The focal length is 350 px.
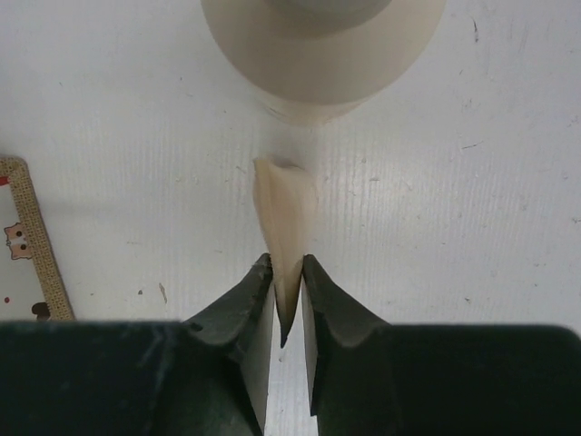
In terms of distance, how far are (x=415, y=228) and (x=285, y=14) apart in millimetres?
180

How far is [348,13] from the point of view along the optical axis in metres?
0.08

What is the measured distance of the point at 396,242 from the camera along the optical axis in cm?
23.9

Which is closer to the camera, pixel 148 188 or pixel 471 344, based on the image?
pixel 471 344

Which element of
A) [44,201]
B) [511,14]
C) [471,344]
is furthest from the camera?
[44,201]

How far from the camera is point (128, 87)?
0.726 ft

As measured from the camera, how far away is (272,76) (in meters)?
0.10

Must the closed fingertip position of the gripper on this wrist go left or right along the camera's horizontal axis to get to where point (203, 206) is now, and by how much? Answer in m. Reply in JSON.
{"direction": "left", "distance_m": 0.057}

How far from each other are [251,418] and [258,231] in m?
0.17

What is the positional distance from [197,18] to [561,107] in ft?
0.77

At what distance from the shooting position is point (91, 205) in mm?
237

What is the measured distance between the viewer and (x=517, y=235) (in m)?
0.24

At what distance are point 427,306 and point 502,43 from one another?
17.6 cm

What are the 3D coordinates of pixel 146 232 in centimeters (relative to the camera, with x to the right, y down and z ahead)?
(-9.9, 0.8, 24.0)

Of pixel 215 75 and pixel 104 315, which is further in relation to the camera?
pixel 104 315

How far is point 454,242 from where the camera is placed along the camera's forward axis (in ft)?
0.78

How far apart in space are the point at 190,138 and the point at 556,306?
0.912ft

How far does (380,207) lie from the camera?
0.770 ft

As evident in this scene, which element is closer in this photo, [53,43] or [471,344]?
[471,344]

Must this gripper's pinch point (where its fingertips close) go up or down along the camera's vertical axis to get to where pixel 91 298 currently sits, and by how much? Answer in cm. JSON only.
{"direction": "down", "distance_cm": 3.8}

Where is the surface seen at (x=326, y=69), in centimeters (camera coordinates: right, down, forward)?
(0.9, -4.1, 9.5)

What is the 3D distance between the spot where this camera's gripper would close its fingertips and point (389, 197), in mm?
112

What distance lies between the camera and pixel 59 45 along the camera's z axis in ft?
0.71

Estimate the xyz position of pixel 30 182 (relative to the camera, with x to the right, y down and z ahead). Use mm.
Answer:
(-174, -26, 232)

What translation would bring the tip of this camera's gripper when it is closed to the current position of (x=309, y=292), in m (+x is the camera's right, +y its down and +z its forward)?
(0.007, 0.003, -0.045)

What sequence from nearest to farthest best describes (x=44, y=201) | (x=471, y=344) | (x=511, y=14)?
(x=471, y=344), (x=511, y=14), (x=44, y=201)

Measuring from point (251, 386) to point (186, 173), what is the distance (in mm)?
188
